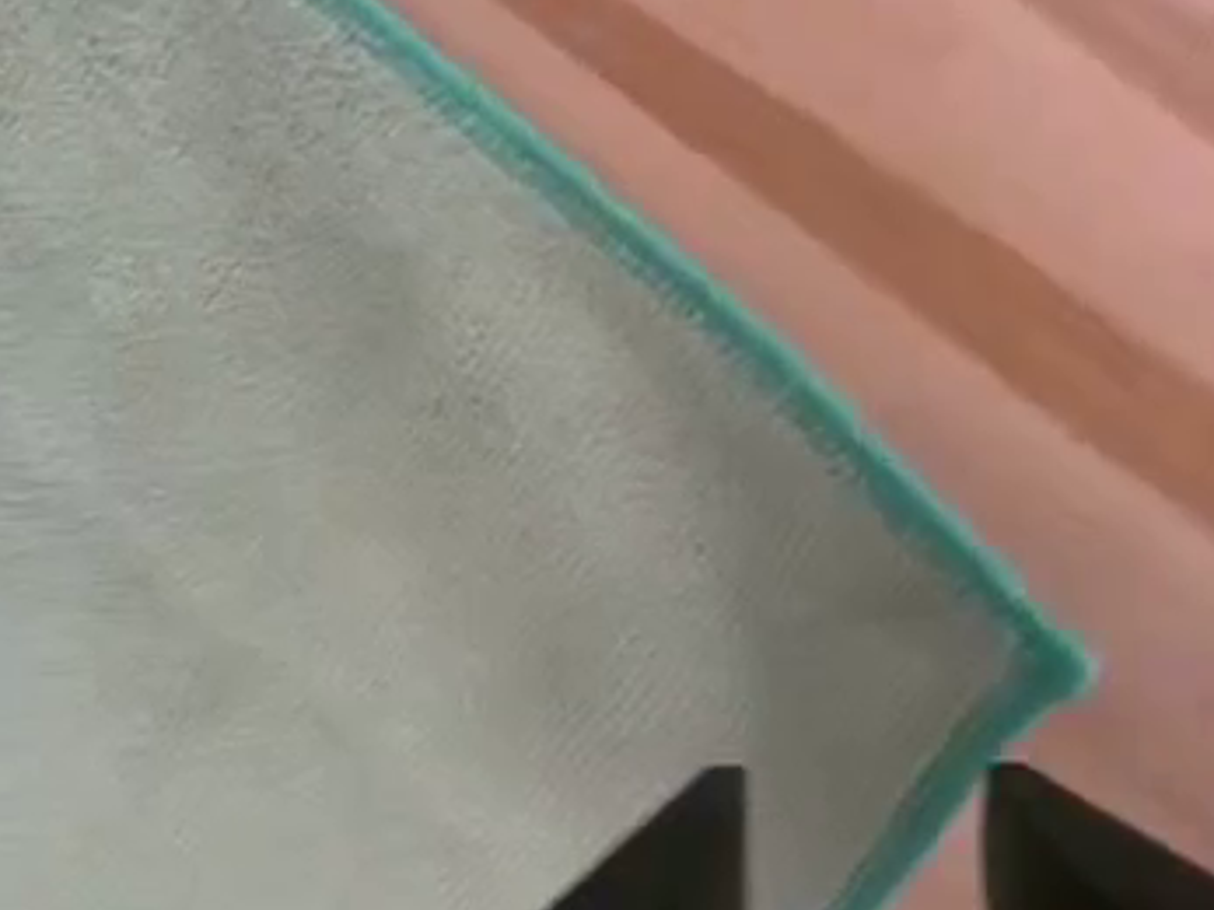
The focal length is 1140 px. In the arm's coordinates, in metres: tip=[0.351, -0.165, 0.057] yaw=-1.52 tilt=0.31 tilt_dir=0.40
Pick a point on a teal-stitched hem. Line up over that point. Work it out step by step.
Teal-stitched hem: pixel (1047, 673)
Where the gripper would land: (888, 714)
Error right in the picture ≈ 0.024 m
Error up in the picture ≈ 0.007 m
Picture right, in the arm's axes = (cos(yaw), sin(yaw)) = (cos(-1.52), sin(-1.52)) = (0.051, -0.999)
Picture up, in the arm's axes = (-sin(yaw), cos(yaw)) = (0.999, 0.051)
Move = error right × picture right + error up × picture up = 0.024 × (0.051, -0.999) + 0.007 × (0.999, 0.051) = (0.008, -0.024) m
Target = tip + move = (0.351, -0.165) + (0.008, -0.024) = (0.359, -0.189) m
Distance to move = √(0.008² + (-0.024)²) = 0.025 m
Lined up before moving (within 0.02 m)? 0.025 ≥ 0.02, so no
